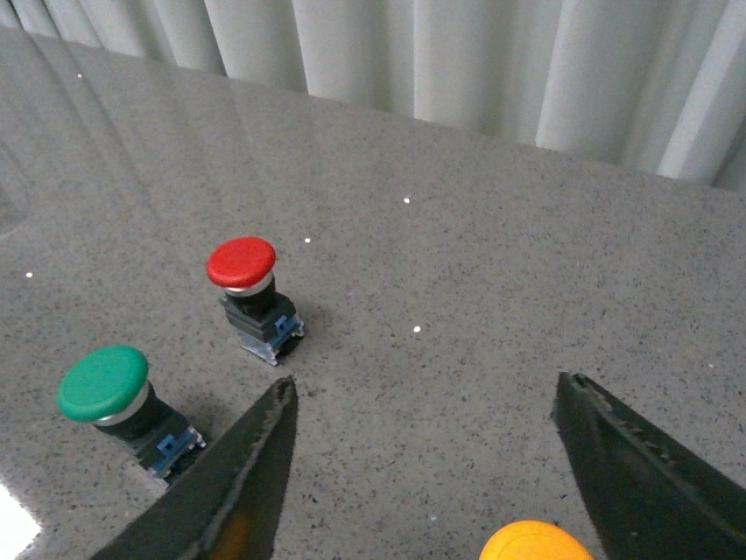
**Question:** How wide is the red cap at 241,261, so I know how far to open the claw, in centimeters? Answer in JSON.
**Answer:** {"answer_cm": 3.6}

